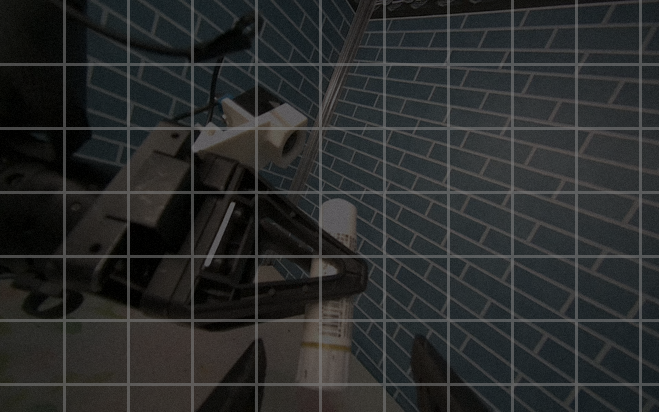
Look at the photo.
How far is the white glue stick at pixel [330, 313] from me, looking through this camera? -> about 11.1 centimetres
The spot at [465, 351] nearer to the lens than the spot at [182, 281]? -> no
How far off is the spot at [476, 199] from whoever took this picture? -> about 50.1 centimetres
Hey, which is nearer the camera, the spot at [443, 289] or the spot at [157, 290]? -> the spot at [157, 290]
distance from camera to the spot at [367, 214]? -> about 66.3 centimetres
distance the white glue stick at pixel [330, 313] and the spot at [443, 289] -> about 48.9 centimetres
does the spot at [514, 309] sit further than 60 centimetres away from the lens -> no
